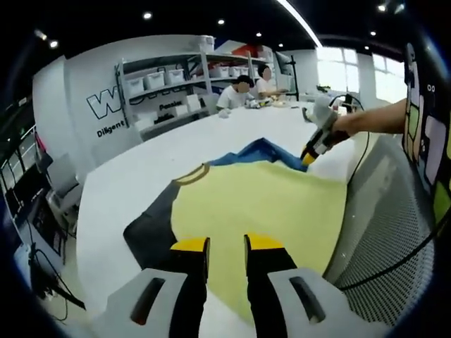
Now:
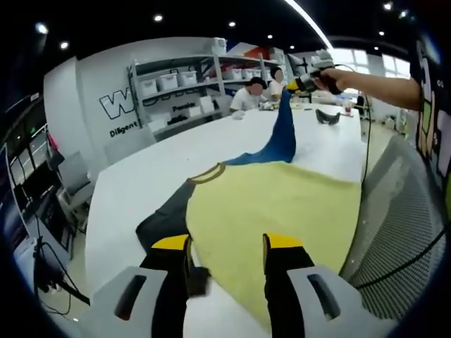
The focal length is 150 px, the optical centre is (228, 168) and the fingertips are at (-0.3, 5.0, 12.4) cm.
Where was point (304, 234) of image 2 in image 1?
[287, 235]
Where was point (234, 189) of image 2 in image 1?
[218, 190]
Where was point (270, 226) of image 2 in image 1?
[254, 227]
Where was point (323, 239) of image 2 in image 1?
[306, 240]
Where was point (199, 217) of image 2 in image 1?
[184, 219]
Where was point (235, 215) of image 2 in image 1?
[219, 217]
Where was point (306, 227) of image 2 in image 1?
[289, 227]
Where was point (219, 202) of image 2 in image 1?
[203, 203]
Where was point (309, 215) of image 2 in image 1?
[292, 215]
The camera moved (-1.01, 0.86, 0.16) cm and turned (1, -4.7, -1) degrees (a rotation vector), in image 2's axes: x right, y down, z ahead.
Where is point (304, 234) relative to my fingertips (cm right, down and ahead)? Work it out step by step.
Match in image 1: (287, 235)
Lens distortion: too large to triangulate
Depth by eye ≈ 21.4 cm
Right of the camera ≈ 13.0 cm
Down from the camera ≈ 11.3 cm
Offset = (right, down, depth) - fingertips = (13.0, 11.3, 21.4) - (-0.3, 5.0, 12.4) = (13.3, 6.3, 9.0) cm
Between the fingers? no
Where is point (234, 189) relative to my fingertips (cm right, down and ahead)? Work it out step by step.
Match in image 1: (218, 190)
Lens distortion: small
Without the rotation = (218, 190) rotated by (-1, 4.7, 1) degrees = (230, 193)
Shift in x = 230 - 234 = -4 px, too small to triangulate
Depth by eye ≈ 36.8 cm
Right of the camera ≈ 1.3 cm
Down from the camera ≈ 5.2 cm
Offset = (right, down, depth) - fingertips = (1.3, 5.2, 36.8) - (-0.3, 5.0, 12.4) = (1.6, 0.2, 24.4) cm
Between the fingers? no
